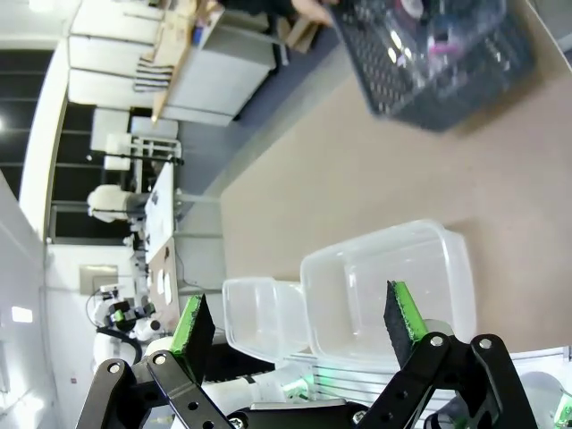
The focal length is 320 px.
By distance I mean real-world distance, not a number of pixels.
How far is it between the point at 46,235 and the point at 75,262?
2.033 ft

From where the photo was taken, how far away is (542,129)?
33.2cm

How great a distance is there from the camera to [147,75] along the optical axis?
8.758 feet

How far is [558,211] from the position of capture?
319 mm

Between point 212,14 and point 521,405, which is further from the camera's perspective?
point 212,14

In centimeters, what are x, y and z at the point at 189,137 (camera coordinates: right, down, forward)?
(-149.3, -131.4, 476.8)

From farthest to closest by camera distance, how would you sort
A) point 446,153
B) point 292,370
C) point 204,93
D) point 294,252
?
point 204,93 → point 292,370 → point 294,252 → point 446,153

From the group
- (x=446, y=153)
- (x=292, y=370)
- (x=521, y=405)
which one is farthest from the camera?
(x=292, y=370)

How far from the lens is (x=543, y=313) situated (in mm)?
328

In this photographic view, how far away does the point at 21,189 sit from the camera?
3638 millimetres

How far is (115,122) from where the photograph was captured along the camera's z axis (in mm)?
4432

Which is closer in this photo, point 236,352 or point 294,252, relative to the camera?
point 294,252

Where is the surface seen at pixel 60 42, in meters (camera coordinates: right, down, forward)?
(-3.756, -2.985, 3.835)

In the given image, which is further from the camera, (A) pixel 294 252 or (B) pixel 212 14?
(B) pixel 212 14

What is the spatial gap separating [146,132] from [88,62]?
1397 mm

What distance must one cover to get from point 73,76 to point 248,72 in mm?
3055

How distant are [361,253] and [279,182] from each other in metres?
0.375

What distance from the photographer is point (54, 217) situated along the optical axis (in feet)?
13.312

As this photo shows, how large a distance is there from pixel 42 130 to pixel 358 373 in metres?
5.330

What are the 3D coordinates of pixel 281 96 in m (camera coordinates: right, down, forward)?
(-0.045, -1.079, 2.665)

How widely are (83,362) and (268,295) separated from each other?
463.2cm

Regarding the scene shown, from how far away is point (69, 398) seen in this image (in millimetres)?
3624

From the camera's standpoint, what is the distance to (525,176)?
0.361 metres
